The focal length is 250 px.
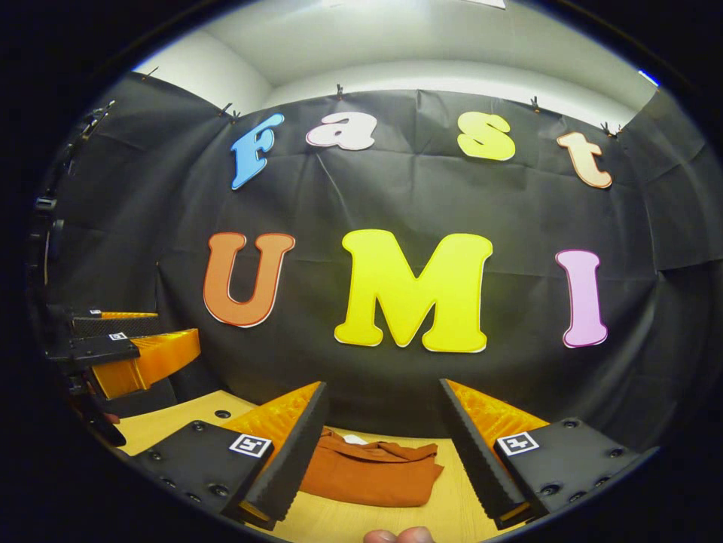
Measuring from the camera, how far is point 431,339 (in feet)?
1.633

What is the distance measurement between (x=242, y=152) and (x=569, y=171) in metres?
1.139

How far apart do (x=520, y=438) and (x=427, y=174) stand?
67.1 centimetres

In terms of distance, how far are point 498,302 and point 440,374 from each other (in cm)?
23.1

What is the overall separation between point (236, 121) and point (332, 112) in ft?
1.415

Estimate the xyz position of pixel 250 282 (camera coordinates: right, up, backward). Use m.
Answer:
(-0.306, -0.032, -0.610)

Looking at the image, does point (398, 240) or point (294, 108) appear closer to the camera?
point (398, 240)

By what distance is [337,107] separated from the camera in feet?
2.334

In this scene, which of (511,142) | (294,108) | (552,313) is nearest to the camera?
(552,313)

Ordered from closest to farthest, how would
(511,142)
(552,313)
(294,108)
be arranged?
(552,313) < (511,142) < (294,108)

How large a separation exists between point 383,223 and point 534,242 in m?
0.397

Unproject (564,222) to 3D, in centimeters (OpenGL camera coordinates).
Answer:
(56.3, 16.6, -48.4)

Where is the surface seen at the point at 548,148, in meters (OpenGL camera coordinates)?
(0.624, 0.496, -0.530)

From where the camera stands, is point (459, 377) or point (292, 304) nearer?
point (459, 377)

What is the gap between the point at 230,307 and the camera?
23.75 inches

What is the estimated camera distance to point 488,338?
1.550 feet

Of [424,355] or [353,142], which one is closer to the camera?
[424,355]

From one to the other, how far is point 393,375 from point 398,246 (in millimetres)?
345

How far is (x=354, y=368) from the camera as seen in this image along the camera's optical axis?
52.6 cm

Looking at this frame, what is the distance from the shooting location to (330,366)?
1.771 feet

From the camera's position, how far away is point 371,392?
516mm

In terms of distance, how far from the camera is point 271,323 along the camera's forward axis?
582 millimetres

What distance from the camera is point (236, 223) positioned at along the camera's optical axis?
0.651 m
